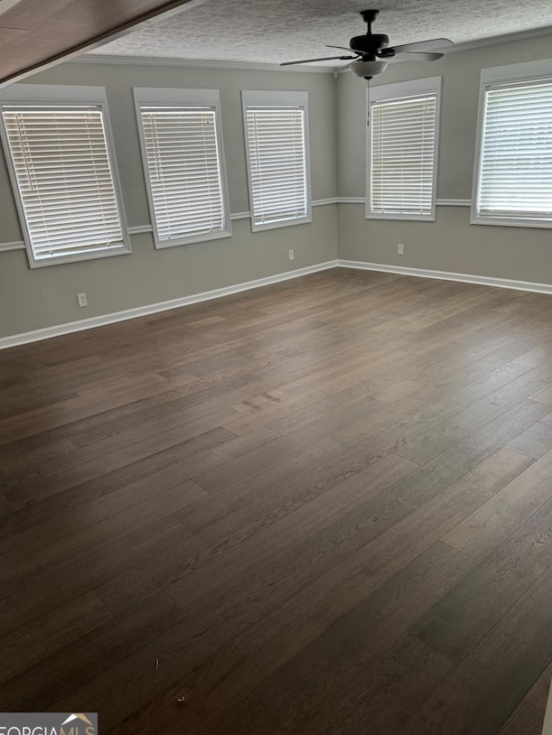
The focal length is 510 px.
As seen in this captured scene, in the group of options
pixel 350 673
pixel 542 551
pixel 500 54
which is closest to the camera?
pixel 350 673

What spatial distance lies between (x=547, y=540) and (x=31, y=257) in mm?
4727

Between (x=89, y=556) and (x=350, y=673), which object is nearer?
(x=350, y=673)

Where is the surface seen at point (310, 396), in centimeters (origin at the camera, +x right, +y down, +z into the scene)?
(24, 21, 360)

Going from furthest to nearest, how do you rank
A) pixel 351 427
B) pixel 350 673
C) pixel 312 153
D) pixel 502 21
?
pixel 312 153 → pixel 502 21 → pixel 351 427 → pixel 350 673

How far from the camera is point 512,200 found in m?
5.63

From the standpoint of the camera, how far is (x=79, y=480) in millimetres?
2753

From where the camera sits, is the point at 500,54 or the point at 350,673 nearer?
the point at 350,673

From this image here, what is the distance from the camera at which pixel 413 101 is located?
6126mm

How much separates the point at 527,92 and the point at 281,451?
474cm

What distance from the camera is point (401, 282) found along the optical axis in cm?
652

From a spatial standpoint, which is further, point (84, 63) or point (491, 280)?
point (491, 280)

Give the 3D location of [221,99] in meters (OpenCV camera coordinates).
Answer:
(-0.61, -3.02, 5.72)

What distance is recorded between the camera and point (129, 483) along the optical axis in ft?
8.87

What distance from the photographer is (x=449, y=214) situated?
6.20 m

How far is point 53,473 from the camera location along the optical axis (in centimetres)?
284

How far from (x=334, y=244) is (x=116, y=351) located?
13.3 ft

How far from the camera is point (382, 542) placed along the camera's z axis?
7.19 feet

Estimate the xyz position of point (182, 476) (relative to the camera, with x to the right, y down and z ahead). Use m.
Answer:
(-0.50, 0.59, 2.74)

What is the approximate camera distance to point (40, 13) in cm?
204

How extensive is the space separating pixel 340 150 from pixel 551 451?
5577 millimetres

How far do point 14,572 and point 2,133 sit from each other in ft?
12.9

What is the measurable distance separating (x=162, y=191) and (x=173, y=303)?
1.24 meters
